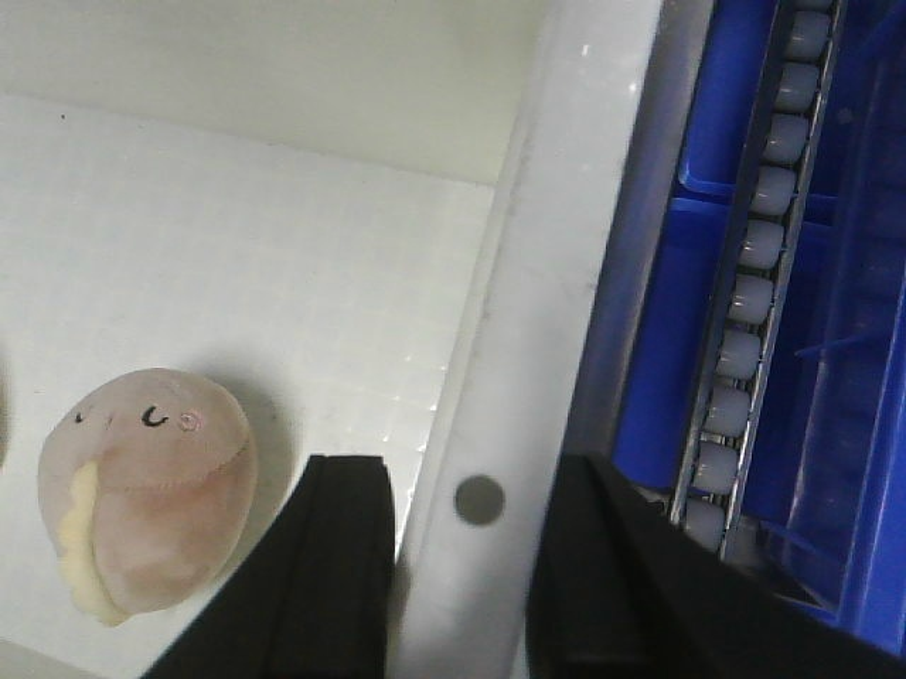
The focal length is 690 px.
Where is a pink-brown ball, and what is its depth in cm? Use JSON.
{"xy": [149, 488], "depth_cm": 24.9}
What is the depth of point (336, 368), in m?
0.33
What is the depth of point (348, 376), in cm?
33.2
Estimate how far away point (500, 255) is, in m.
0.11
